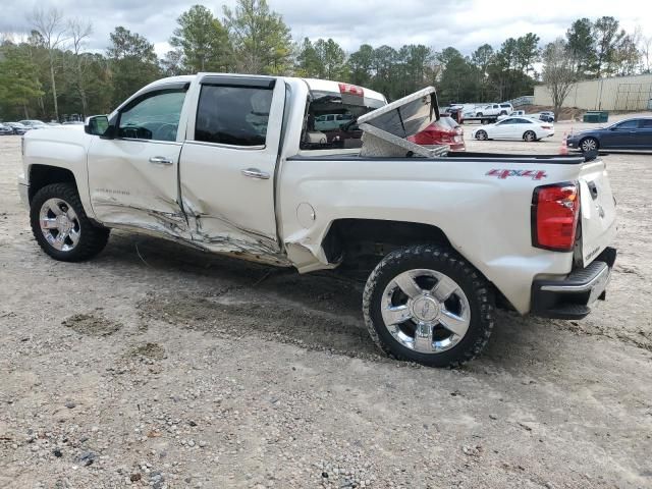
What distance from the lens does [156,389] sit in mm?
3160

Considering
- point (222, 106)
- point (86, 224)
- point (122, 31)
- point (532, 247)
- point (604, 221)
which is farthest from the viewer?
point (122, 31)

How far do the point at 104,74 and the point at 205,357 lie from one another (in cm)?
7997

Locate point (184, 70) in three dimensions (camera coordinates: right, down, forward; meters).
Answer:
(-16.93, -20.84, 63.84)

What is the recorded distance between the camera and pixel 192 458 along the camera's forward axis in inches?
101

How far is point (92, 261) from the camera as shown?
18.4 feet

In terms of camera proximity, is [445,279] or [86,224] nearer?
[445,279]

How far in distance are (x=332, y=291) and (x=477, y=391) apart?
197 cm

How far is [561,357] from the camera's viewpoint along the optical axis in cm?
368

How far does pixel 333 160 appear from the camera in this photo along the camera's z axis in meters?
3.63

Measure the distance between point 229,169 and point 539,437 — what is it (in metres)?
2.77

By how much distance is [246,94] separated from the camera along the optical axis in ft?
13.9

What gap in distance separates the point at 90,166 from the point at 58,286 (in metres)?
1.15

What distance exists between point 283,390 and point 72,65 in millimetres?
76778

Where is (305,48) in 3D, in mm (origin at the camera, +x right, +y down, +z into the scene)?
(-3056, -28697, 77875)

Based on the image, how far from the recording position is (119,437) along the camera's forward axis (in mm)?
2715

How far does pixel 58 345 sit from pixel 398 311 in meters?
2.36

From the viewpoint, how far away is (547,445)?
270 cm

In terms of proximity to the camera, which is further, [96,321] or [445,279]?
[96,321]

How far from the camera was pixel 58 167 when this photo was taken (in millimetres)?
5336

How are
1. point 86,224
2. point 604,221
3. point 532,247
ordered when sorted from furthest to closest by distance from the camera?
point 86,224 > point 604,221 > point 532,247

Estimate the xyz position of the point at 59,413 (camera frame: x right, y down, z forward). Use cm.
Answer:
(-146, 92, 291)

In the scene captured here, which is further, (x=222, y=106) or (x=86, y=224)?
(x=86, y=224)
